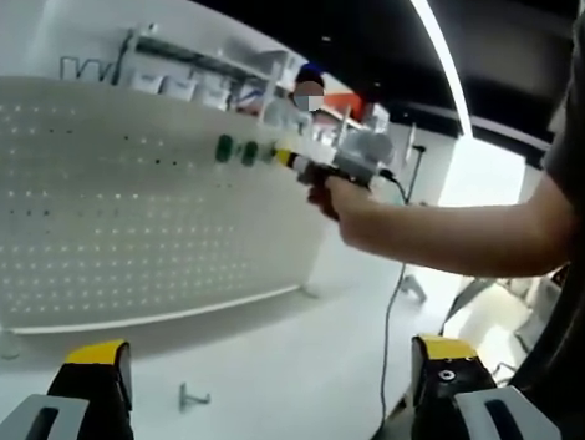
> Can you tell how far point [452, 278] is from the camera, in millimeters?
approx. 1162 mm
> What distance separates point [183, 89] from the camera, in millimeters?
approx. 1936 mm
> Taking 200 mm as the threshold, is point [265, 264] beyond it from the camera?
yes
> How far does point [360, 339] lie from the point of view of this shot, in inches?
approx. 21.2 in
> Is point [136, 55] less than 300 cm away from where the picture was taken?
yes
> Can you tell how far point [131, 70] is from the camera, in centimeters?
approx. 152.8 cm
